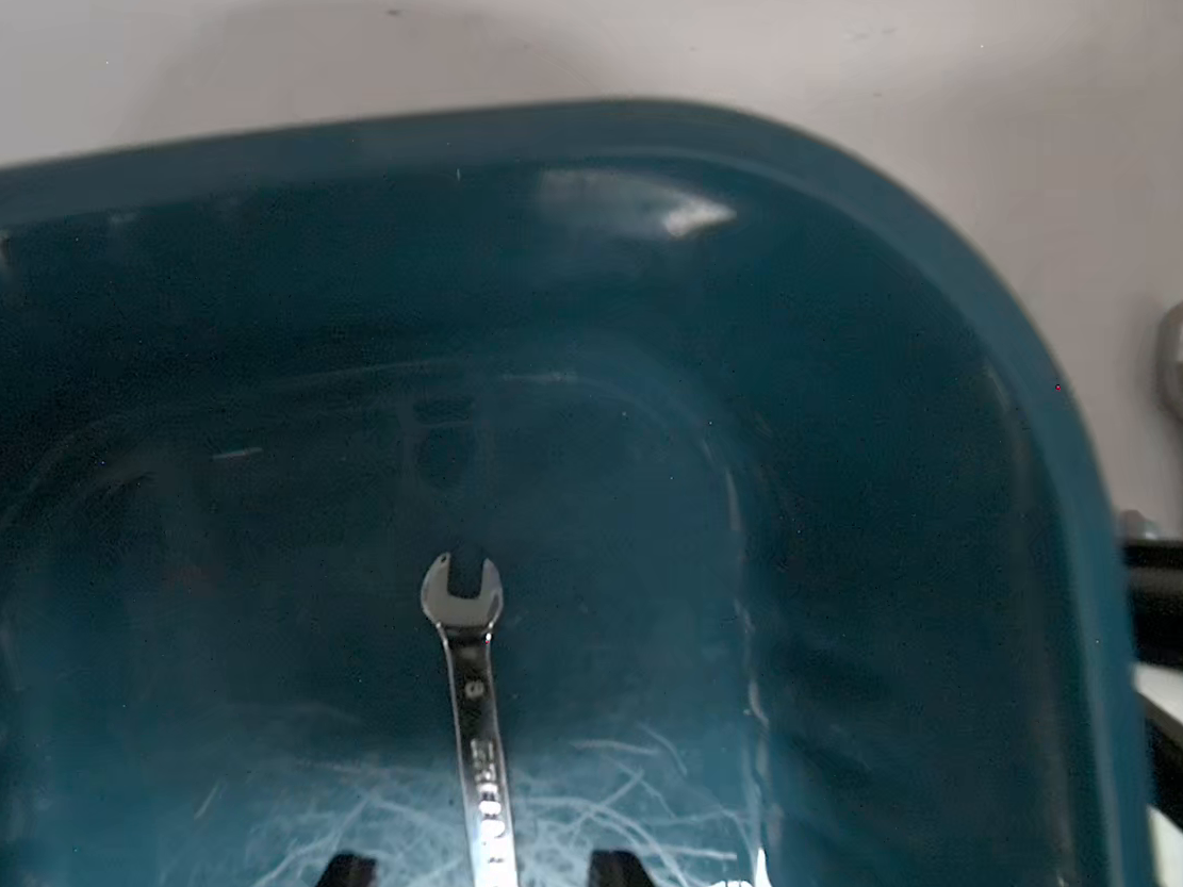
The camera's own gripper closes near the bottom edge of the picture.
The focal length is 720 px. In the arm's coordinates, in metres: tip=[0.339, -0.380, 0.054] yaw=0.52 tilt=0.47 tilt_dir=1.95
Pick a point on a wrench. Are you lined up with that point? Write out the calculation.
Wrench: at (466, 618)
Where the gripper would land: (476, 769)
Offset right in the image: about -0.001 m
Offset up in the image: about 0.026 m
Image right, in the arm's axes = (cos(yaw), sin(yaw)) = (cos(0.52), sin(0.52)) = (0.868, 0.497)
Image up, in the arm's axes = (-sin(yaw), cos(yaw)) = (-0.497, 0.868)
Move = offset right * image right + offset up * image up = -0.001 * (0.868, 0.497) + 0.026 * (-0.497, 0.868) = (-0.014, 0.022) m
Target = tip + move = (0.339, -0.380) + (-0.014, 0.022) = (0.325, -0.358) m
Distance to move = sqrt((-0.014)^2 + 0.022^2) = 0.026 m
Lined up (within 0.02 m)? 0.026 >= 0.02, so no
